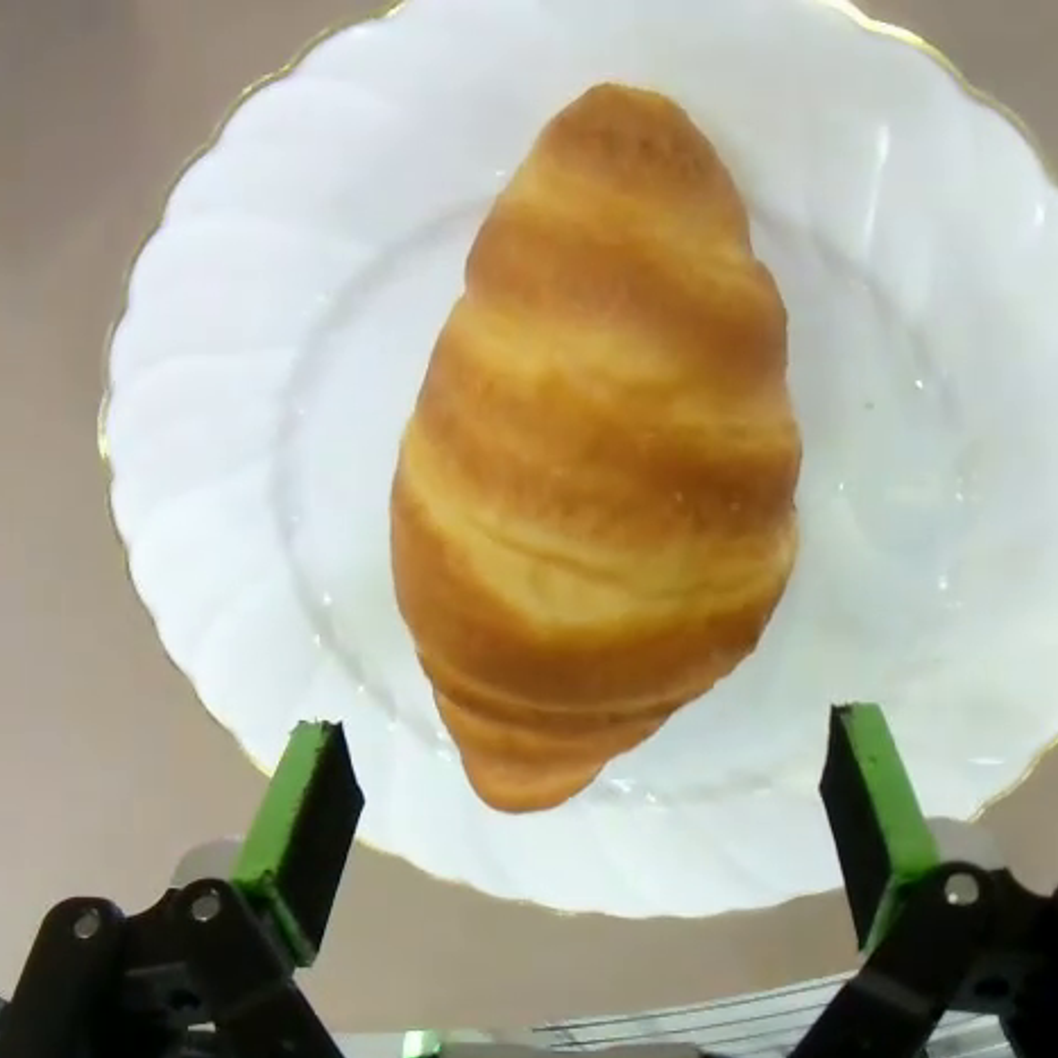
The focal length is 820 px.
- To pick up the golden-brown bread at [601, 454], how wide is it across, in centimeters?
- I'd estimate 6.2cm.
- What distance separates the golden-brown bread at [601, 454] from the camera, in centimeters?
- About 11.1cm from the camera.
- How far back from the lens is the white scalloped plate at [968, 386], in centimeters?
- That's 13.1cm.
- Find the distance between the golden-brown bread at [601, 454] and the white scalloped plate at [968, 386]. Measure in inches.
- Roughly 2.8in in a straight line.
